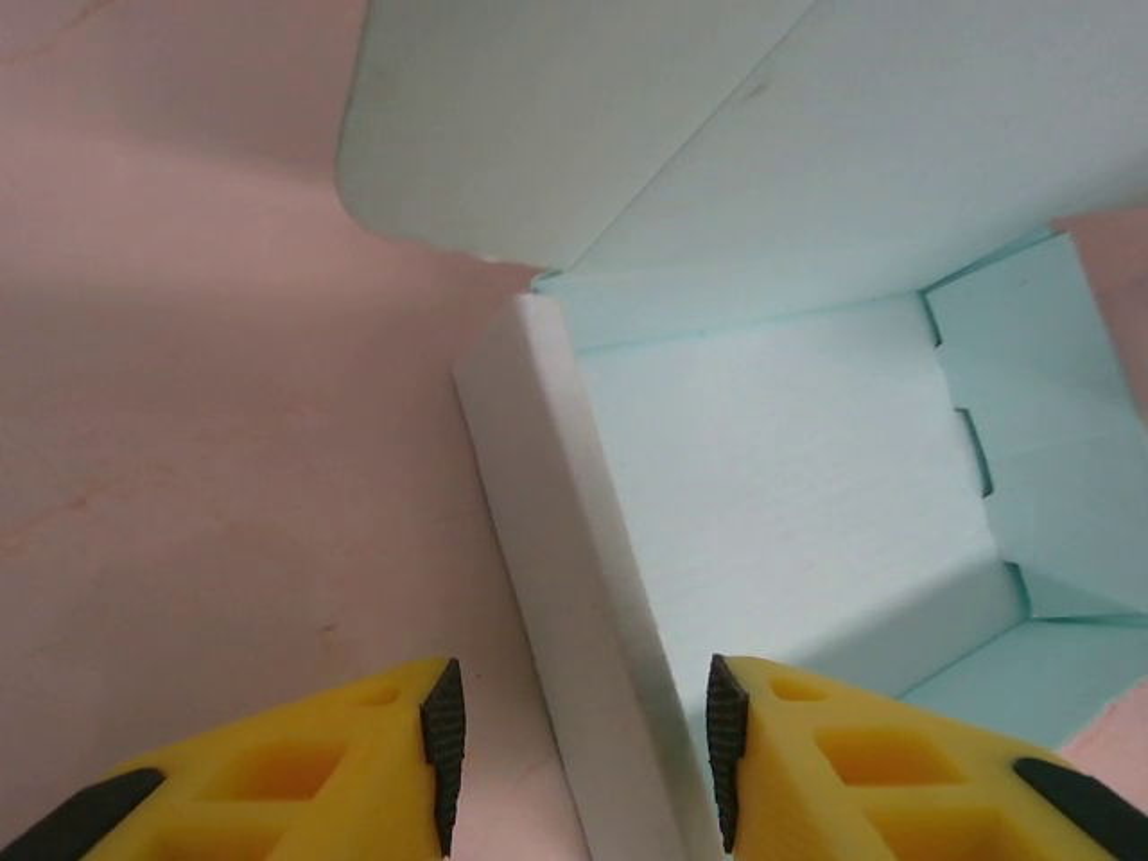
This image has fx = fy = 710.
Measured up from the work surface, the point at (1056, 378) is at 26mm.
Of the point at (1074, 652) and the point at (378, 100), the point at (378, 100) is higher.
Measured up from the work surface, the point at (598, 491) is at 43mm.
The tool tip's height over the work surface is 41mm.
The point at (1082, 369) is 32mm above the work surface.
